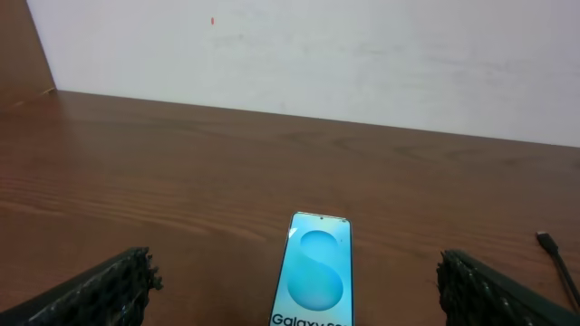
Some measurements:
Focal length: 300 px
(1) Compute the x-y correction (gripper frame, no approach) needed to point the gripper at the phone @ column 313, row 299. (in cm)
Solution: right: 1.8, down: 14.4
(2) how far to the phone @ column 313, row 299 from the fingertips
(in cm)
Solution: 17.8
